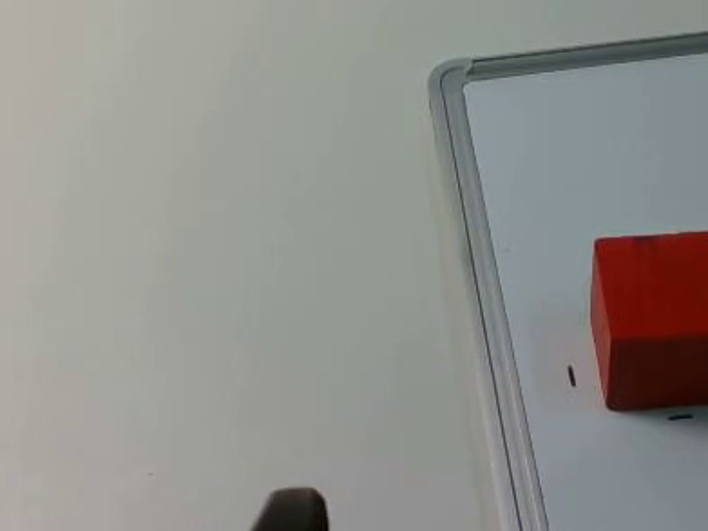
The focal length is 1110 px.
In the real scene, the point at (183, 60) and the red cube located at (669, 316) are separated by 13.1 inches, point to point.
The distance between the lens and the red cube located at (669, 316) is 16.1 inches.
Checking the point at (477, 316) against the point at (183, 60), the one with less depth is the point at (477, 316).
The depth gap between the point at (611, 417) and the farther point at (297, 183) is 4.3 inches.
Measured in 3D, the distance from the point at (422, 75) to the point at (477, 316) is 6.7 inches.
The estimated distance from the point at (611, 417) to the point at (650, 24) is 10.3 inches.
